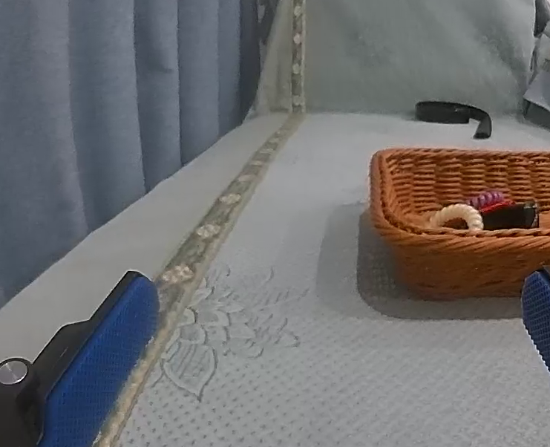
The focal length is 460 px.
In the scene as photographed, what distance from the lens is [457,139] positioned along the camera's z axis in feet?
2.56

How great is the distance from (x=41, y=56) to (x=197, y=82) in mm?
461

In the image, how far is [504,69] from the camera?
106.8cm

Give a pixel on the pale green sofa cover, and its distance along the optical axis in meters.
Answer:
(283, 399), 0.223 meters

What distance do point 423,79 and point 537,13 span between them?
43.1 cm

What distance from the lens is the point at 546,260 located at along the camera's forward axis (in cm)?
24.7

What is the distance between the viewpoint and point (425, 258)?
0.27 meters

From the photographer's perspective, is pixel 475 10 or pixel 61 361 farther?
pixel 475 10

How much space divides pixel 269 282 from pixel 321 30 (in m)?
0.99

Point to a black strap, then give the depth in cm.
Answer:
(453, 113), 101.8 cm

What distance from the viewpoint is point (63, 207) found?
0.51 metres

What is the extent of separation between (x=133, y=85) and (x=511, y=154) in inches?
20.79

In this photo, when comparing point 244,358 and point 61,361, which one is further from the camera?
point 244,358

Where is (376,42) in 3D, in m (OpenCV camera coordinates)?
(0.266, -0.478, 1.124)

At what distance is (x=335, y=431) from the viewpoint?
0.20m

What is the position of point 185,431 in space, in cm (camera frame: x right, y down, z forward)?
(-4.6, 10.3, 20.5)

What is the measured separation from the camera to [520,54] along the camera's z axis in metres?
1.05

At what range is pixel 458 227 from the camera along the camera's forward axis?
1.021ft

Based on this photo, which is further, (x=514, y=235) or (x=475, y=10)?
(x=475, y=10)

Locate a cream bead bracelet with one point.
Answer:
(457,214)
